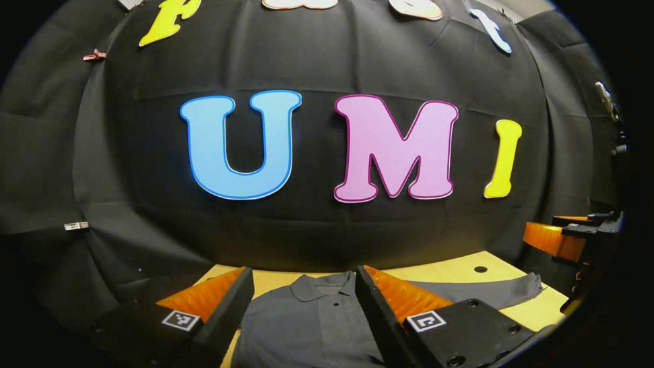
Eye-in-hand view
Q: What is the depth value of the wooden table at (455,271)?
(1) 0.366 m
(2) 0.134 m
(3) 0.604 m
(4) 0.222 m
A: 3
Q: How far away does pixel (316,145) sit from the point where this was shot?
(1) 0.250 m
(2) 0.120 m
(3) 0.520 m
(4) 0.058 m
A: 3
Q: Tell me the distance between the camera and the black cloth wall at (306,222).
(1) 0.315 m
(2) 0.586 m
A: 2
